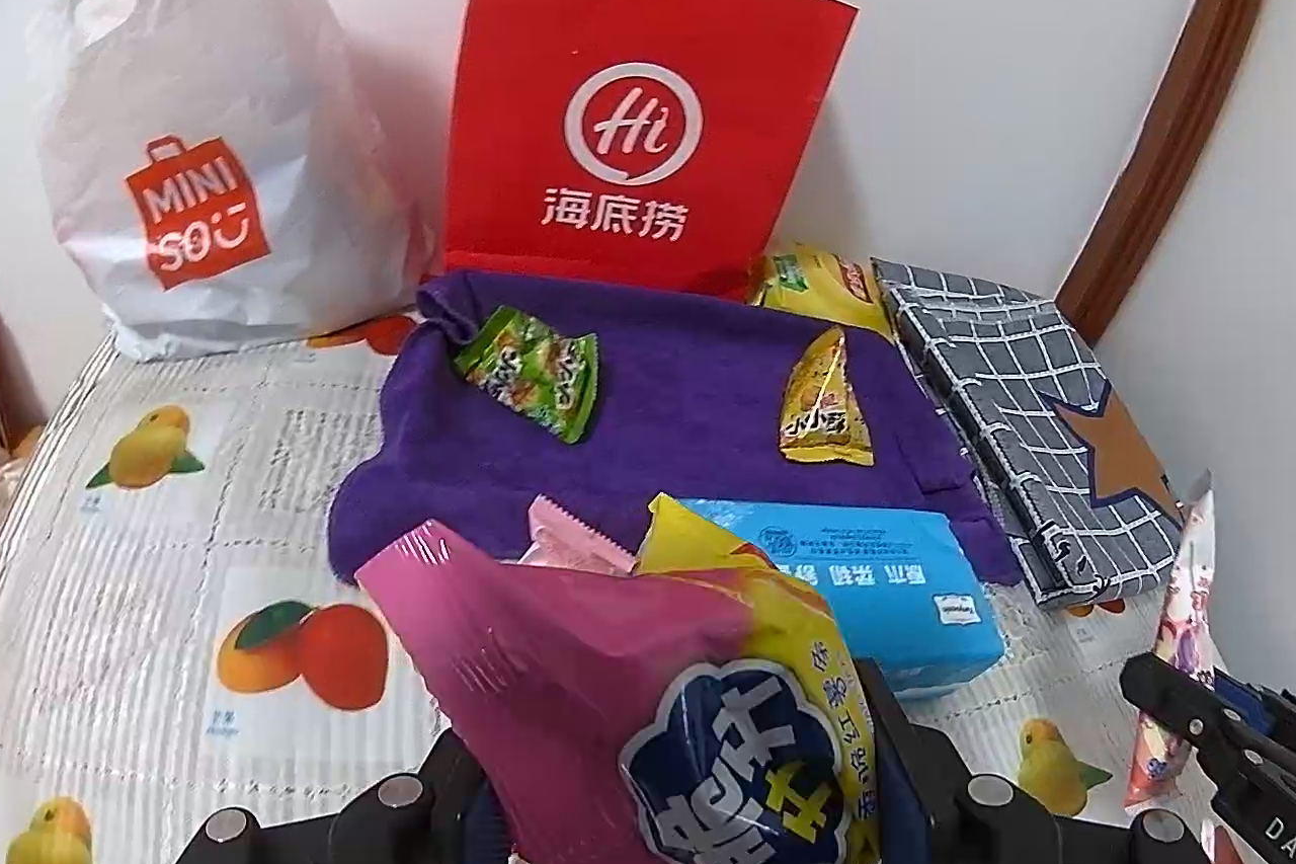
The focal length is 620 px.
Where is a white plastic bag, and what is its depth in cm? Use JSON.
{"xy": [224, 203], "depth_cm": 25.0}
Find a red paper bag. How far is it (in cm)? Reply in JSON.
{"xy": [634, 102], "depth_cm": 31.9}
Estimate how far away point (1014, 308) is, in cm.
53.5
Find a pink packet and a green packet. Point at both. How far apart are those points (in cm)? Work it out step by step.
Pink packet: pixel (1186, 646), depth ≈ 16.1 cm
Green packet: pixel (539, 372), depth ≈ 32.6 cm
Difference in the image plane ≈ 28.1 cm
Depth difference = 32.6 − 16.1 = 16.5 cm
Straight-line distance = √(difference in the image plane² + depth difference²) = √(28.1² + 16.5²) = 32.6 cm
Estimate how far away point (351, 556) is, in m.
0.25
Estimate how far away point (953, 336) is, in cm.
50.7
